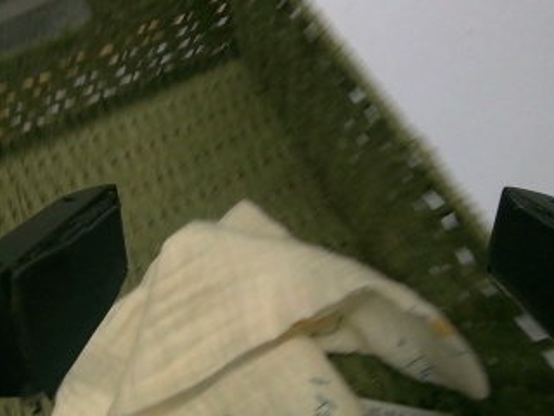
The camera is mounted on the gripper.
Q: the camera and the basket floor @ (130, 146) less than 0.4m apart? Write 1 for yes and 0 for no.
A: 1
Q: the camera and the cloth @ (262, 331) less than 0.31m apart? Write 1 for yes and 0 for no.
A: 1
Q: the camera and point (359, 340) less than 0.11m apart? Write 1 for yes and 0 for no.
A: 0
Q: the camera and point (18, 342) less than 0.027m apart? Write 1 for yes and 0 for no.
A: 0
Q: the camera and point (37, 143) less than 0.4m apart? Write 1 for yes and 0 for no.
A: 1
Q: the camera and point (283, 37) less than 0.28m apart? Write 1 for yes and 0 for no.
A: 1
